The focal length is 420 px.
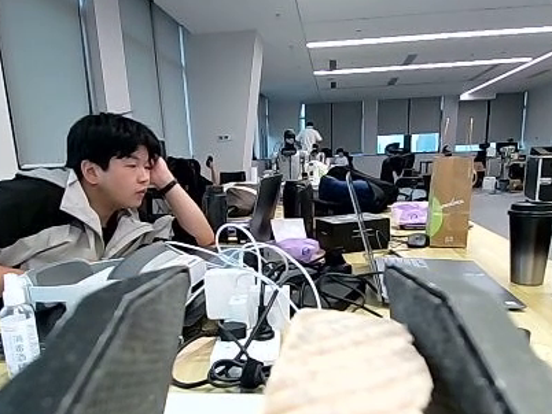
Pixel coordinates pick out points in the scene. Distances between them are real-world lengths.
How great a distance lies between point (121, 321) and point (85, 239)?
1117 millimetres

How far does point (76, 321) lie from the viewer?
65mm

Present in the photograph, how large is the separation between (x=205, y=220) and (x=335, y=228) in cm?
43.1

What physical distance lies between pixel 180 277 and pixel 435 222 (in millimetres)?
1248

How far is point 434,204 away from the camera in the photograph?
1.24 metres

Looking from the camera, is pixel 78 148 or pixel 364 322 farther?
pixel 78 148

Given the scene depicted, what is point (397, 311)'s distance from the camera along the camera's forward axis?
3.41 inches

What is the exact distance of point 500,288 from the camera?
0.81m

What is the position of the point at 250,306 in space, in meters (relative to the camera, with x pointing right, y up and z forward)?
(-0.037, -0.146, 0.599)

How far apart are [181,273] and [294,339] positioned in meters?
0.03

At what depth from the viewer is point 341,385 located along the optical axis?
0.07 m

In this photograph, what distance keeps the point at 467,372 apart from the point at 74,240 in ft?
3.70

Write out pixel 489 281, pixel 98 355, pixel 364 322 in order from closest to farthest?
pixel 98 355, pixel 364 322, pixel 489 281

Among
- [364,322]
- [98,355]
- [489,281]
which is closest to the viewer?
[98,355]

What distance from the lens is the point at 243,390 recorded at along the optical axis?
48.0 centimetres

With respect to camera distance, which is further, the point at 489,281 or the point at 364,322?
the point at 489,281

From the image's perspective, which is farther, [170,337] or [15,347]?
[15,347]

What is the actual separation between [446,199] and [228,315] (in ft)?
2.74

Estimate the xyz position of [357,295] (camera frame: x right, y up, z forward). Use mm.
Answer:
(159, -173, 793)

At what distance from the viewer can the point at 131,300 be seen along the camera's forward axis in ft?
0.23

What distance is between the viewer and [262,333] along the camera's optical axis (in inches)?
22.39

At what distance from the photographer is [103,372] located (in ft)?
0.18

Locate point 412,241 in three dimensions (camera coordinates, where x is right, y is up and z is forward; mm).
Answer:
(420, -108, 1263)
